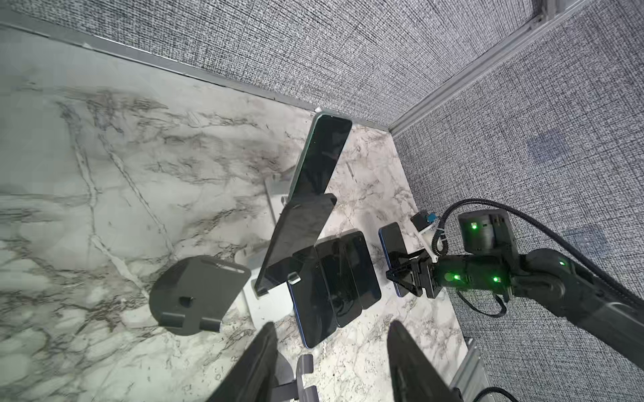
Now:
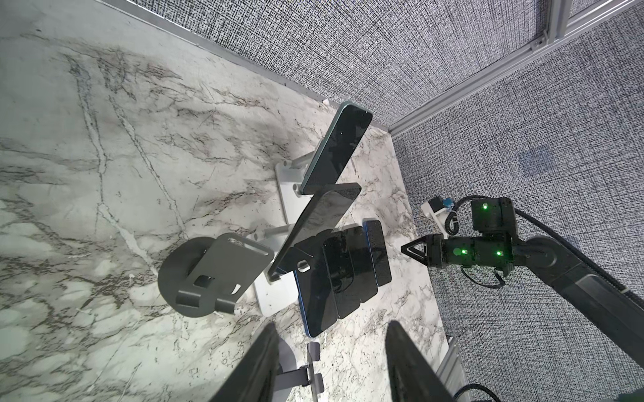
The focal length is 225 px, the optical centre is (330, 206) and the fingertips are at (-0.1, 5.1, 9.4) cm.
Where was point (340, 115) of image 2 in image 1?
[315, 126]
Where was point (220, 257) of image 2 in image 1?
[197, 279]
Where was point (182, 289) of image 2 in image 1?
[166, 311]
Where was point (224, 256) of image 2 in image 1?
[200, 277]
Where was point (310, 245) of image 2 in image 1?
[300, 256]
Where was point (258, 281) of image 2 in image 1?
[248, 296]
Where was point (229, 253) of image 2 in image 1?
[205, 275]
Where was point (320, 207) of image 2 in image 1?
[291, 223]
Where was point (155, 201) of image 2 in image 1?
[144, 227]
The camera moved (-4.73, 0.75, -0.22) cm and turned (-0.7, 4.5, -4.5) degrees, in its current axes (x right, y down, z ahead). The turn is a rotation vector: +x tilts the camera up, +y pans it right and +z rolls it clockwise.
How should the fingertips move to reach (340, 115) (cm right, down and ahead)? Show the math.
Same point in image 1: (315, 126)
Lens distortion: small
Without the rotation = (315, 126) rotated by (0.7, -4.5, 4.5) degrees = (304, 121)
Parallax in x = 304 - 340 = -36 px
Pixels from centre = 304 - 330 = -26 px
Depth = (focal length * move right - pixels from centre * move ahead) / parallax = (225 * (-4.73) - (-26) * (-0.22)) / (-36) = (-1064.25 - 5.72) / (-36) = -1069.97 / (-36) = 29.7 cm
Right of the camera: about 1.3 cm
Down from the camera: about -11.2 cm
Offset = (right, down, depth) - fingertips = (1.3, -11.2, 29.7) - (-0.1, 5.1, 9.4) = (1.4, -16.3, 20.3) cm
Between the fingers? no
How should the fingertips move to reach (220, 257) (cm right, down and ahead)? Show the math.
Same point in image 1: (197, 279)
Lens distortion: small
Without the rotation = (197, 279) rotated by (0.7, -4.5, 4.5) degrees = (167, 268)
Parallax in x = 167 - 220 = -53 px
Pixels from centre = 167 - 330 = -163 px
Depth = (focal length * move right - pixels from centre * move ahead) / parallax = (225 * (-4.73) - (-163) * (-0.22)) / (-53) = (-1064.25 - 35.86) / (-53) = -1100.11 / (-53) = 20.8 cm
Right of the camera: about -10.3 cm
Down from the camera: about 4.5 cm
Offset = (right, down, depth) - fingertips = (-10.3, 4.5, 20.8) - (-0.1, 5.1, 9.4) = (-10.2, -0.6, 11.4) cm
Between the fingers? no
